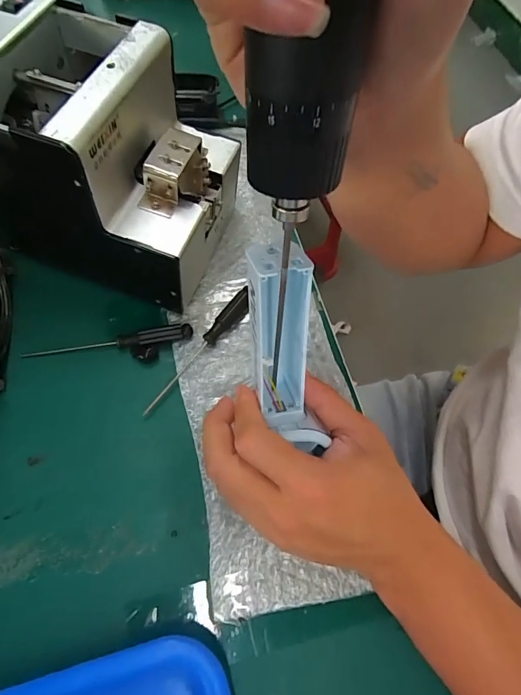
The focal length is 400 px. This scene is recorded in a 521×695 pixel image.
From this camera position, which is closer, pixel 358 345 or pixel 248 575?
pixel 248 575

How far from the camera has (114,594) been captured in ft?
0.795

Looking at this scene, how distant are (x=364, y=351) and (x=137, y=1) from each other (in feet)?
3.506

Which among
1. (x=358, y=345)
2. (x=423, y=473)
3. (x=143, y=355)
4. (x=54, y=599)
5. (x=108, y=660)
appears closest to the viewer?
(x=108, y=660)

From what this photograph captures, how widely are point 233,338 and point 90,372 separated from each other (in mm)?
115

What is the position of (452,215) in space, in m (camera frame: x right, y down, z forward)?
(0.132, -0.092, 0.294)

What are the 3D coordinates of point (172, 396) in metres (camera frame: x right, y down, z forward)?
(-0.069, 0.038, 0.301)

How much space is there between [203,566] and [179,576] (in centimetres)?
1.6

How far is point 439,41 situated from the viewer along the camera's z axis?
116 millimetres

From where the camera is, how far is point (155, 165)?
25.9 centimetres

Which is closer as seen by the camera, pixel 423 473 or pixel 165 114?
pixel 165 114

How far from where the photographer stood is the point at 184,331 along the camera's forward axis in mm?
312

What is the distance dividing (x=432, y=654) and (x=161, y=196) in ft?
1.068

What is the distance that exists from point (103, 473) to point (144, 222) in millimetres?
176

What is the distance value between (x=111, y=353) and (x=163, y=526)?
13.4 centimetres

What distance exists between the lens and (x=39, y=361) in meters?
0.296

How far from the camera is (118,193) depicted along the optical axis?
27.2cm

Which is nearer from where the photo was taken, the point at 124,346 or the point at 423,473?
the point at 124,346

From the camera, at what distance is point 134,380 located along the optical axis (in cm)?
30.2

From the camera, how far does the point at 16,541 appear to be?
24.5 centimetres

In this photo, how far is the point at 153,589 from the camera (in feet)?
0.806

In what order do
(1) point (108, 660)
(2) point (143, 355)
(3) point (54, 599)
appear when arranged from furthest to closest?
(2) point (143, 355), (3) point (54, 599), (1) point (108, 660)

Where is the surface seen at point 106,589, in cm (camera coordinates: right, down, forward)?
(-9.7, 15.0, 24.2)
